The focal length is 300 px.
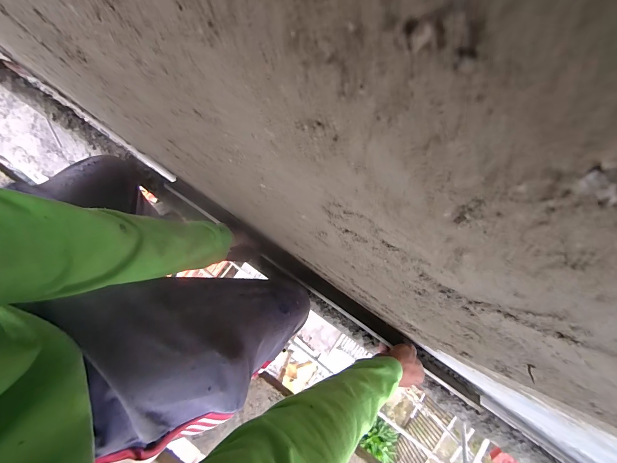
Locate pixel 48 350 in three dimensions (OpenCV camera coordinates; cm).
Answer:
(-25.0, 11.5, 28.6)

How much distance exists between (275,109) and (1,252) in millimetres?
308

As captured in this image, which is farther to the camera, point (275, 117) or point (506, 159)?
point (275, 117)

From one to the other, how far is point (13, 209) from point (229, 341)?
0.906ft

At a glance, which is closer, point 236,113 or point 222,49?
point 222,49

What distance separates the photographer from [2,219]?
0.27 meters

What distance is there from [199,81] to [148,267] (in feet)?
1.20

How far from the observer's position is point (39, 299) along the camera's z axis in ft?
1.02

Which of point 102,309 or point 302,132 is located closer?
point 302,132

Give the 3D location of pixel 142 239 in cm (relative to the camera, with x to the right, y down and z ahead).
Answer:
(-21.4, 1.0, 38.3)

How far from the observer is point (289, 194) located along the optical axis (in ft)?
0.49

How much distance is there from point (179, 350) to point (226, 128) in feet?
1.20

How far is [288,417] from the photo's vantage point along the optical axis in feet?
1.07

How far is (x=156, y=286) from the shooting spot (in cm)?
44.9

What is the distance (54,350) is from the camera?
0.30 m

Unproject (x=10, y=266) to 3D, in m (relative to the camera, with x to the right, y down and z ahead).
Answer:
(-0.251, 0.030, 0.251)

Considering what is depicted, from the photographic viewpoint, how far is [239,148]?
0.13 metres

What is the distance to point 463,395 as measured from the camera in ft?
1.79

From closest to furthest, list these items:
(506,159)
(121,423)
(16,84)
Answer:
(506,159)
(121,423)
(16,84)

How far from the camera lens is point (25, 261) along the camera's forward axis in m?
0.27

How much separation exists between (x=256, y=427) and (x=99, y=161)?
0.53 metres

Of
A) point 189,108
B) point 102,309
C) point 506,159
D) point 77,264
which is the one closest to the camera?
point 506,159

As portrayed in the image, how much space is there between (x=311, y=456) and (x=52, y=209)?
36.2 centimetres
